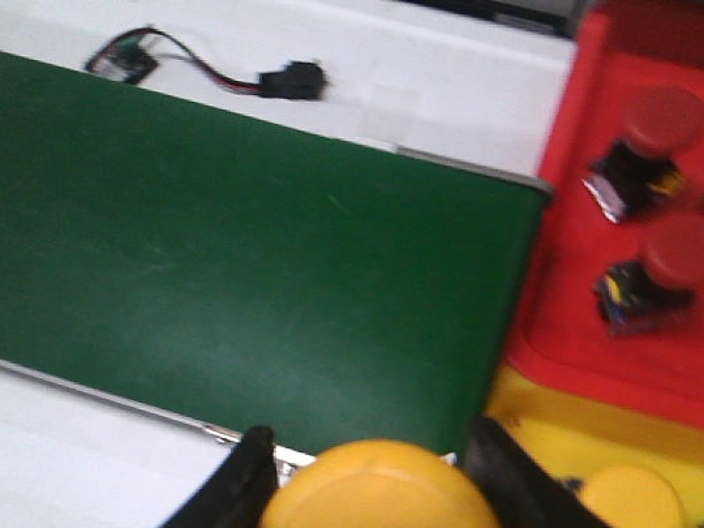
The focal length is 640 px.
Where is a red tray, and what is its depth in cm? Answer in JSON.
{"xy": [677, 372], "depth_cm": 33.2}
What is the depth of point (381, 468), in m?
0.092
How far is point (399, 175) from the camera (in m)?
0.303
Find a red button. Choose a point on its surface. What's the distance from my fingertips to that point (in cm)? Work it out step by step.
Where the fingertips would meet: at (381, 474), depth ≈ 11.7 cm
Red button: at (665, 117), depth ≈ 30.1 cm
Forward = object depth - fingertip depth = 30.1 - 11.7 = 18.4 cm
Right of the fingertips ≈ 13.7 cm
Down from the fingertips ≈ -11.5 cm
Total distance = sqrt(forward^2 + right^2 + down^2) = sqrt(18.4^2 + 13.7^2 + (-11.5)^2) = 25.7 cm
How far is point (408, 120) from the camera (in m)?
0.399
